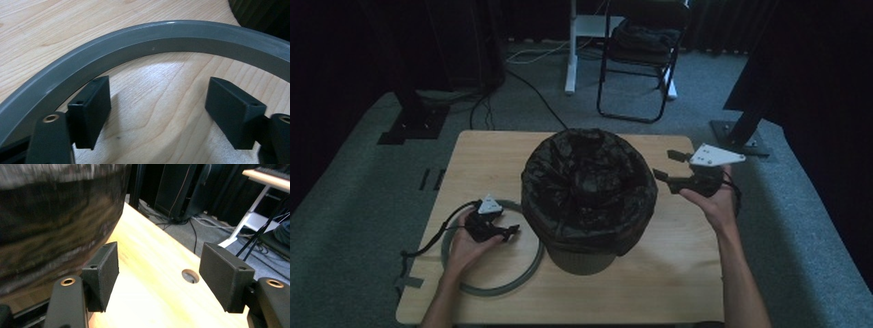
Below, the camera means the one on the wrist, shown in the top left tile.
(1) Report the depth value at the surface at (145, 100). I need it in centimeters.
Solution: Somewhere near 10.8 cm.
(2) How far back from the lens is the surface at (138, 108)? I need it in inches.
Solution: It's 4.1 in away.
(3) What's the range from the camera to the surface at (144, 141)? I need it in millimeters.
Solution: I'd estimate 95 mm.
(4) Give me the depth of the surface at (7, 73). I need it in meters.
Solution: About 0.117 m.
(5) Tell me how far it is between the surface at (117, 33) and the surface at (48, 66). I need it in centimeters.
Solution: Around 5.2 cm, point to point.
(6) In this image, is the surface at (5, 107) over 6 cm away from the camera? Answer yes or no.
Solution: yes
